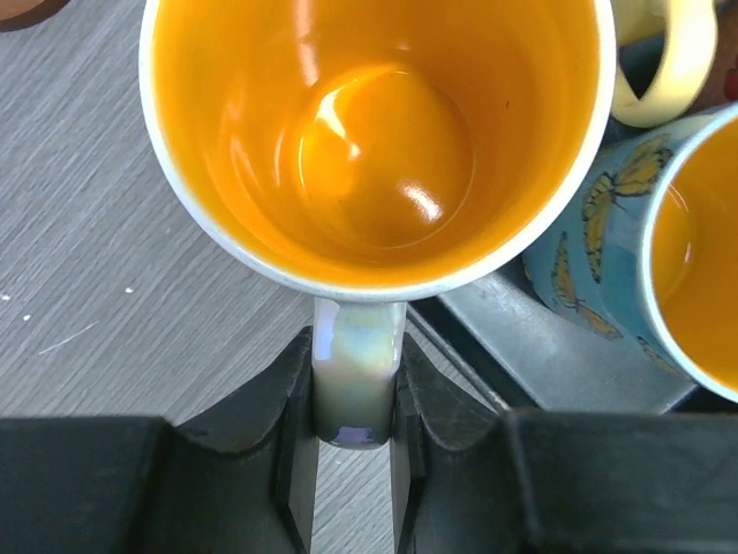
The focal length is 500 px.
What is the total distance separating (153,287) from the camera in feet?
0.81

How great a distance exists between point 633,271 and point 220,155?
0.11 metres

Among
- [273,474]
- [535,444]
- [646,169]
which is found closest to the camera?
[535,444]

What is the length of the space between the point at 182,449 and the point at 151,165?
231mm

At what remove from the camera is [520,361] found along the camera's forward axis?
24.9 centimetres

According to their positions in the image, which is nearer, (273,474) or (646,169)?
(273,474)

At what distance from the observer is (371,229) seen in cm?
15.5

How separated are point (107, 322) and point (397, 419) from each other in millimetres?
196

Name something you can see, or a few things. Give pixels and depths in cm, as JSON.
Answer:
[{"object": "white mug", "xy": [381, 128], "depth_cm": 15.1}]

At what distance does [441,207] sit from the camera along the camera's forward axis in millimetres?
154

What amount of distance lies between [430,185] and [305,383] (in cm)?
7.6

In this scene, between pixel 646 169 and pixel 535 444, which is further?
pixel 646 169

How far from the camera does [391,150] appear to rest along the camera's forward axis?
0.15m

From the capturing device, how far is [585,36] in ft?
0.30

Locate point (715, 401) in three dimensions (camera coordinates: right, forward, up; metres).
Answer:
(0.169, 0.243, -0.060)

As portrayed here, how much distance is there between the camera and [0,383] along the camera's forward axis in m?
0.25

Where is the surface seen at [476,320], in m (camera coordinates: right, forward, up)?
(0.053, 0.247, -0.021)

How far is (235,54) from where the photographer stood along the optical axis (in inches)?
4.40
